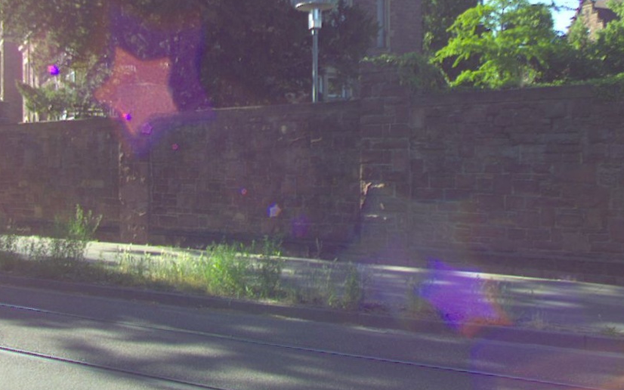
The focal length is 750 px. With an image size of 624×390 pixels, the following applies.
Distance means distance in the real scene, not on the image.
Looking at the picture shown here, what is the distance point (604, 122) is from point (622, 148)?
35cm

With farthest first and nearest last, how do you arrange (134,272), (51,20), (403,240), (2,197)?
(51,20) > (2,197) > (403,240) > (134,272)

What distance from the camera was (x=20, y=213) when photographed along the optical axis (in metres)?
14.8

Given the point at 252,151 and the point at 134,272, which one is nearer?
the point at 134,272

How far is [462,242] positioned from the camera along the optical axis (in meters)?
10.3

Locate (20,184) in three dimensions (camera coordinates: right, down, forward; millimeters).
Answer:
(-5945, -185, 14773)

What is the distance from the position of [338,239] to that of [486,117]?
2692 millimetres

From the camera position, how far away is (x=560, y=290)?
786 centimetres

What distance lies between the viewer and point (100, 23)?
58.3 feet

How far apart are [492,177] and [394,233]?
1499 millimetres

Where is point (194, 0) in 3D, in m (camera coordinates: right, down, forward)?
(-2.83, -4.55, 17.77)

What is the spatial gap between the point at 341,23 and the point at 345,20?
0.62 ft

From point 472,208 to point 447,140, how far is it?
910 mm

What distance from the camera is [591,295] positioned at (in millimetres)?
8562

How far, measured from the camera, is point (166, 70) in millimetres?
19965

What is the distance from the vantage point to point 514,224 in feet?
32.6

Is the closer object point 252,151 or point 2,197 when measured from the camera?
point 252,151

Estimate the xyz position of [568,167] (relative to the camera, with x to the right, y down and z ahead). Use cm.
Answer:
(303, -34, 960)

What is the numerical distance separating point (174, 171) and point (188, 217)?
80 cm

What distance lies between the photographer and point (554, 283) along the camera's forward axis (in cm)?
926

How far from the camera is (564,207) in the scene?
9684mm

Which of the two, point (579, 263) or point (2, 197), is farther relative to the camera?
point (2, 197)

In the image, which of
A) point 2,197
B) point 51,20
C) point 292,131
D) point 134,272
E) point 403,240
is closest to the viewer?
point 134,272
